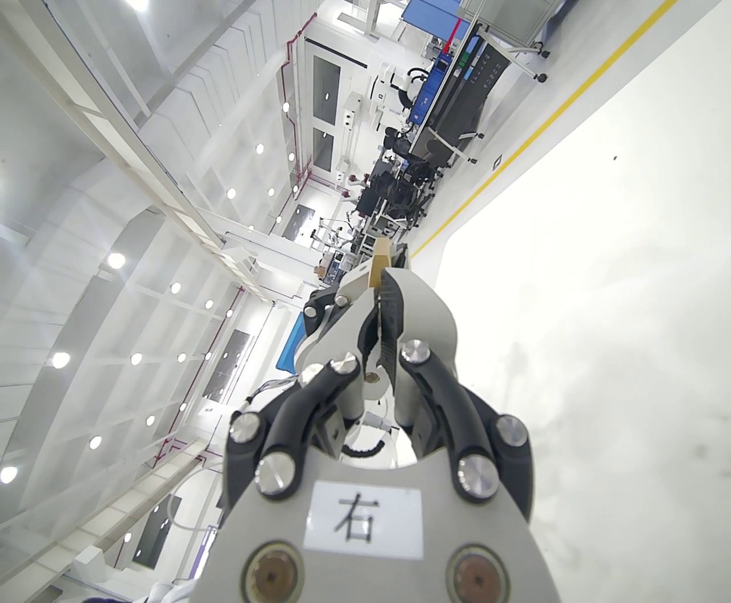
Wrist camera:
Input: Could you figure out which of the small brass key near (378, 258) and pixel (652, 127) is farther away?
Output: pixel (652, 127)
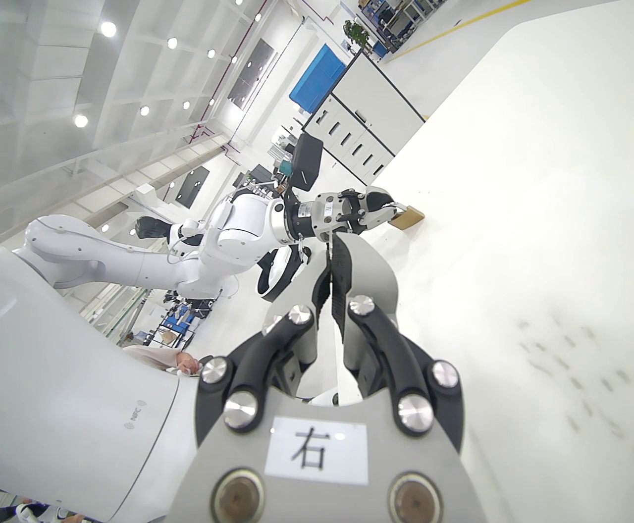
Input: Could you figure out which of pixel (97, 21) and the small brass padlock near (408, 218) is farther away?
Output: pixel (97, 21)
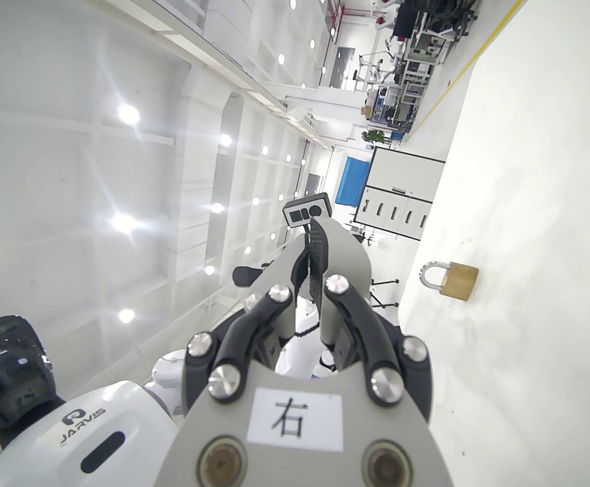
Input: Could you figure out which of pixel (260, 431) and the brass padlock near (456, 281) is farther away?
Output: the brass padlock near (456, 281)
